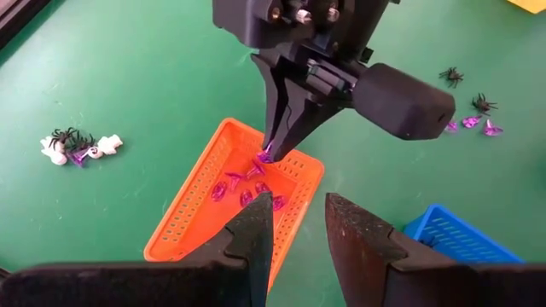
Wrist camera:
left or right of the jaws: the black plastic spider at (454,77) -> I'm going with right.
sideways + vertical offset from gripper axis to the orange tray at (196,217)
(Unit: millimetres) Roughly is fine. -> 96 mm left and 110 mm down, then it's aligned.
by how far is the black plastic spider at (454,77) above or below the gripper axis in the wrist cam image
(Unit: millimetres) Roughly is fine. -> It's 29 mm up.
